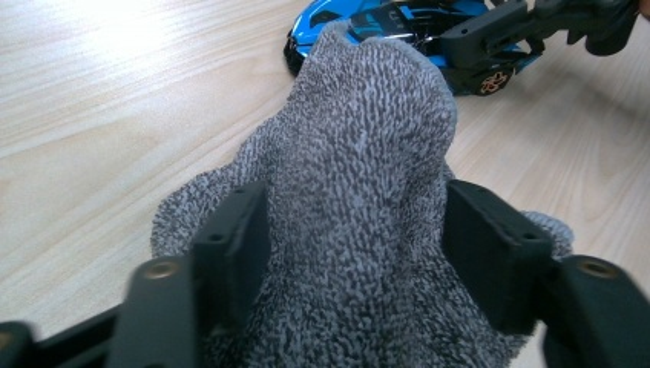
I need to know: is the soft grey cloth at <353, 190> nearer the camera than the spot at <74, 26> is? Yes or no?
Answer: yes
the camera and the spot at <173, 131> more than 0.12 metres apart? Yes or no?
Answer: yes
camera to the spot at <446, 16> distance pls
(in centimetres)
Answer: ~18.9 centimetres
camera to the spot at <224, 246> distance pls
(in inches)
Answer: ~2.6 inches
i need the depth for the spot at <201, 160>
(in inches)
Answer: ~5.7 inches
